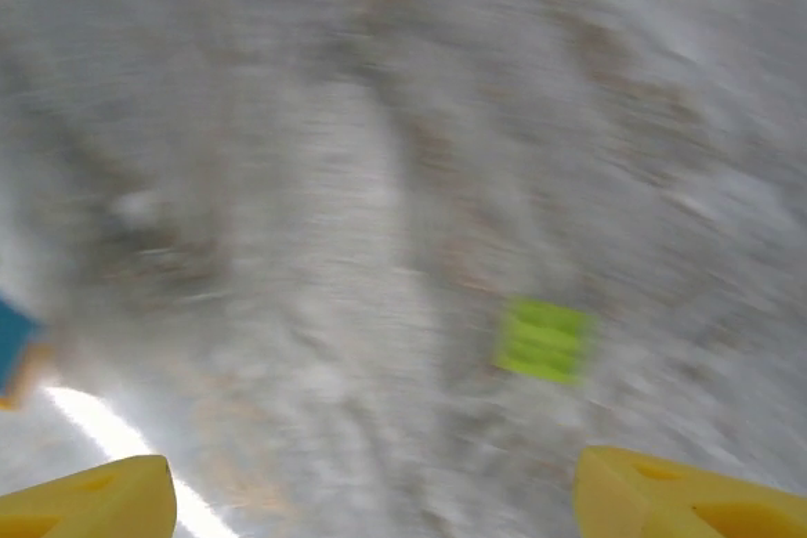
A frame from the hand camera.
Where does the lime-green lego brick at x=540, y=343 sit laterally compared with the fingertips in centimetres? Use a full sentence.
I need to move sideways to line up with the lime-green lego brick at x=540, y=343, and the move is 7.3 cm to the right.

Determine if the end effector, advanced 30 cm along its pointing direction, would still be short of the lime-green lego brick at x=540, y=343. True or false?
False.

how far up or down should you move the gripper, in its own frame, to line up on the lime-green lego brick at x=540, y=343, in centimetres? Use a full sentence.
The up/down offset of the lime-green lego brick at x=540, y=343 from the tool axis, in gripper coordinates, is 5.3 cm down.

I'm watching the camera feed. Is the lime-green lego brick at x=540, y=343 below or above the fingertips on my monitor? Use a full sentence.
The lime-green lego brick at x=540, y=343 appears above the fingertips in the picture.

